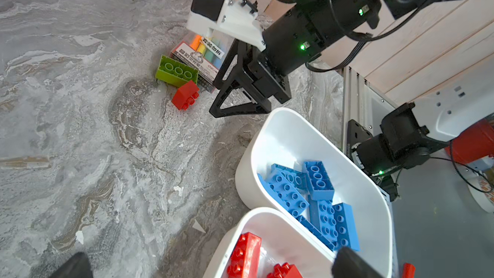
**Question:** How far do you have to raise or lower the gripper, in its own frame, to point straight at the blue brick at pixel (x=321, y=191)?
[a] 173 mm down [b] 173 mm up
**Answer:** [a]

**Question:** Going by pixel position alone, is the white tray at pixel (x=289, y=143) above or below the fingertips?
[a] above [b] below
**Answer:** [a]

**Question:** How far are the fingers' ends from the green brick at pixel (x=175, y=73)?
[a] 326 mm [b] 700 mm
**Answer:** [a]

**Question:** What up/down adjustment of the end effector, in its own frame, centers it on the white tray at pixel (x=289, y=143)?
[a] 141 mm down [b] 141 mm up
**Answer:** [a]

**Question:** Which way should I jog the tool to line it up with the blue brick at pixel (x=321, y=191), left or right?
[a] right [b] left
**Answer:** [a]

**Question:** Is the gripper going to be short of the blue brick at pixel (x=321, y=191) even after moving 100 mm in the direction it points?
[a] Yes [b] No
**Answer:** [a]

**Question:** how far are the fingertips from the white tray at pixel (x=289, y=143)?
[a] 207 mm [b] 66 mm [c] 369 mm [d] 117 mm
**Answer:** [c]

